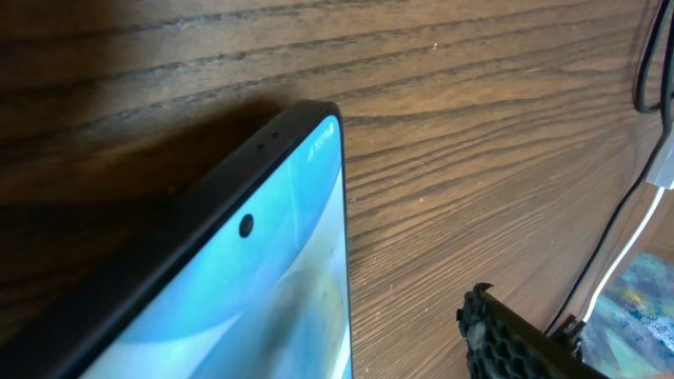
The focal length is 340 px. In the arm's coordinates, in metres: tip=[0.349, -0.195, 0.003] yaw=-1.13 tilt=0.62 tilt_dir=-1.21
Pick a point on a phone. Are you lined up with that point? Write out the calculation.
Phone: pixel (225, 308)
Going straight down, the gripper lands at: (332, 309)
Gap right in the picture ~ -0.030 m
Gap up in the picture ~ 0.028 m
Picture right, in the arm's axes = (cos(yaw), sin(yaw)) = (cos(-1.13), sin(-1.13)) = (0.427, -0.904)
Picture up, in the arm's axes = (-sin(yaw), cos(yaw)) = (0.904, 0.427)
Move = gap right * picture right + gap up * picture up = -0.030 * (0.427, -0.904) + 0.028 * (0.904, 0.427) = (0.013, 0.039) m
Target = tip + move = (0.349, -0.195) + (0.013, 0.039) = (0.362, -0.156) m
Distance to move = sqrt(0.013**2 + 0.039**2) = 0.041 m
Lined up (within 0.02 m)? 0.041 >= 0.02, so no
